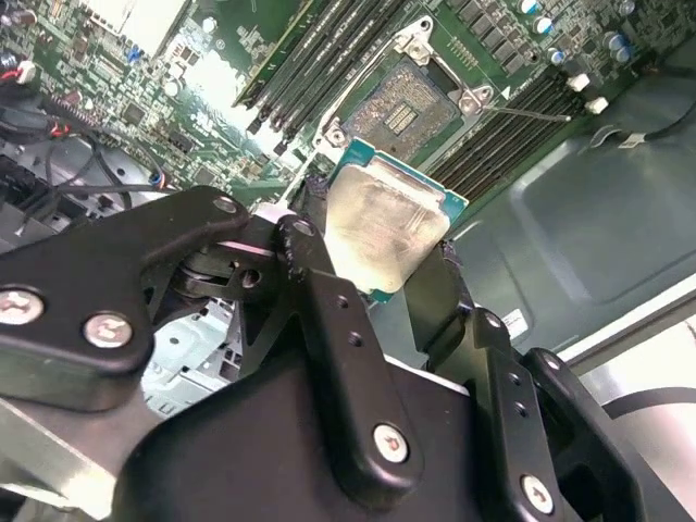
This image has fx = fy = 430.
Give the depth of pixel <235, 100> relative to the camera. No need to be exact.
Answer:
Approximately 26 centimeters.
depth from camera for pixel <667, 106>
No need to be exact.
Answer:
Approximately 23 centimeters.
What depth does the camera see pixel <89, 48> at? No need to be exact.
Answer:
Approximately 26 centimeters.
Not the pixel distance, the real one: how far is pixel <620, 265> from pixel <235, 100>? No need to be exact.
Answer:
Approximately 23 centimeters.
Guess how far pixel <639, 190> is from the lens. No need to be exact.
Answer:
Approximately 22 centimeters.
